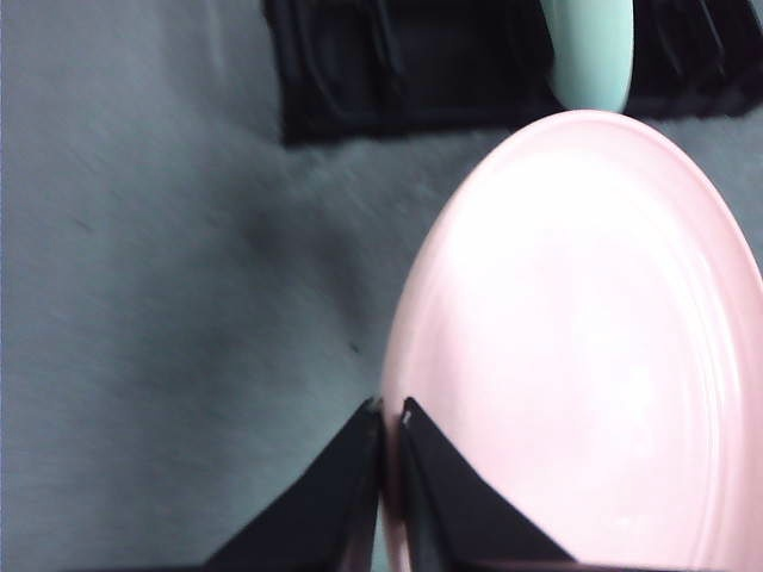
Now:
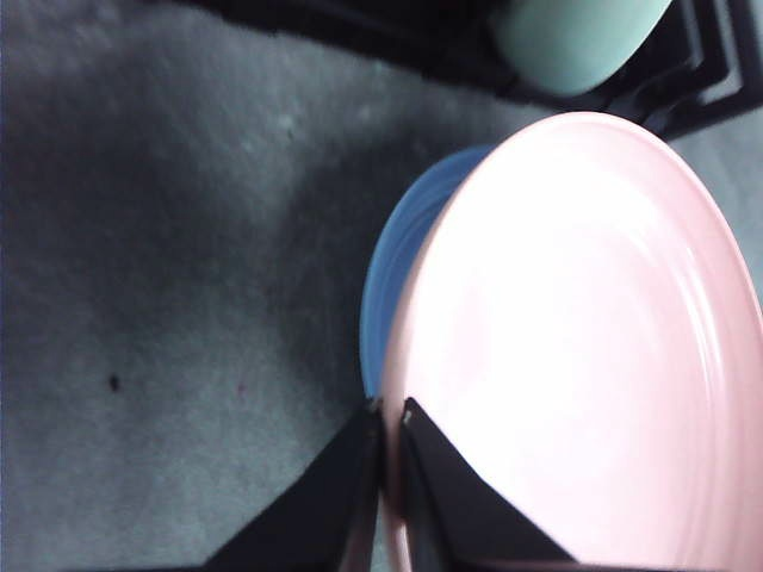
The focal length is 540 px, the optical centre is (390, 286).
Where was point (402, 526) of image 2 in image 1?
moved
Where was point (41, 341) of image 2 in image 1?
[319, 331]
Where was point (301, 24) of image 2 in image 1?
[419, 128]
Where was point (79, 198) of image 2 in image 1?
[323, 257]
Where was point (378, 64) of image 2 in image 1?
[474, 133]
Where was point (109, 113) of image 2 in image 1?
[328, 210]
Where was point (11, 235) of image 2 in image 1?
[297, 282]
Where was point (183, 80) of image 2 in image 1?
[361, 181]
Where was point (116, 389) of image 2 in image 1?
[357, 352]
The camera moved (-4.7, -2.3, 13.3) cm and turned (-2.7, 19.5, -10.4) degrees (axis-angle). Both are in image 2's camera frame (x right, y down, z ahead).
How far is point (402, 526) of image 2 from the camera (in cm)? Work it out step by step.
Same point in image 1: it moved, so can't triangulate
Depth by eye ≈ 10.6 cm
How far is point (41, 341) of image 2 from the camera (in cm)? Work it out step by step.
Same point in image 1: (319, 331)
Lens distortion: small
With the camera's turn undone = (319, 331) rotated by (2.7, -19.5, 10.4) degrees = (111, 276)
Shift in x = 111 − 41 = 70 px
Pixels from centre = 111 − 390 = -279 px
Depth = (focal length × move right − pixels from centre × move ahead) / shift = (540 × (-4.7) − (-279) × 13.3) / 70 = (-2538 − (-3710.7)) / 70 = 1172.7 / 70 = 16.8 cm
